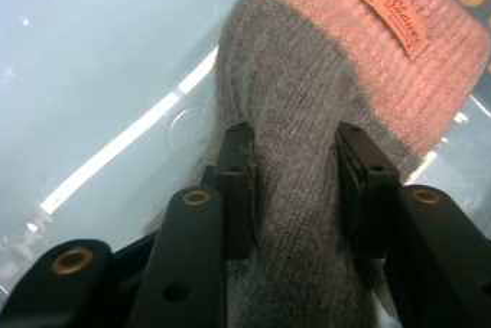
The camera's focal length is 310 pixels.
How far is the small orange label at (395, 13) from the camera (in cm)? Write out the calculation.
True size ≈ 1.2 cm
Edge pixels: (385, 22), (409, 2)
Apparent size = sqrt((409 - 385)^2 + (22 - 2)^2) = 31 px
Distance from the camera = focal length * true size / apparent size = 310 * 1.2 / 31 = 12.0 cm
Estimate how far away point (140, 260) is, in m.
0.07
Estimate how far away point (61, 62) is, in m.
0.14
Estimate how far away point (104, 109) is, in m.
0.14
